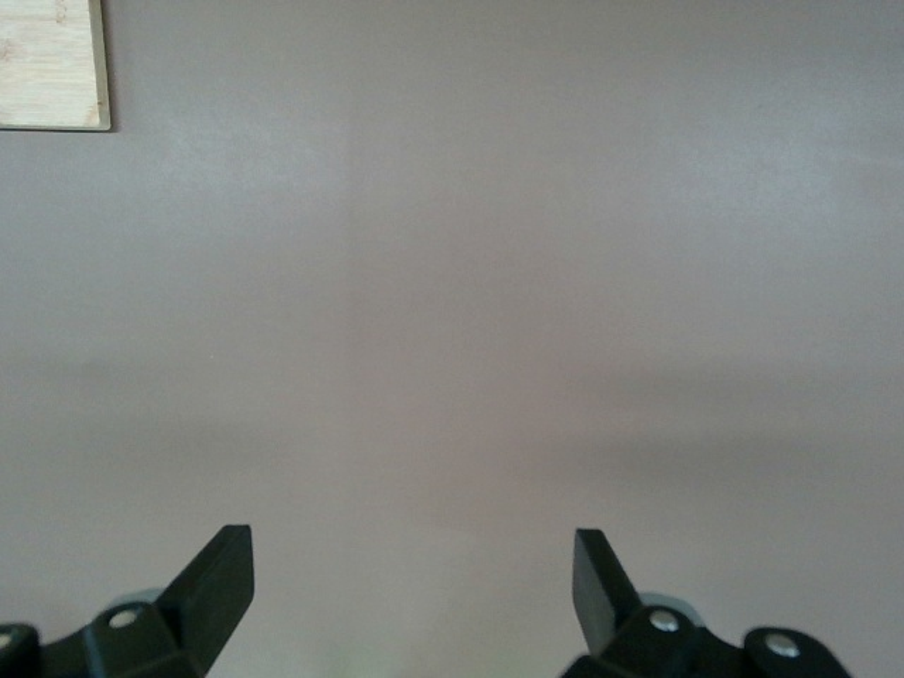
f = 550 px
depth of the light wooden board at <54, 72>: 51.3 cm
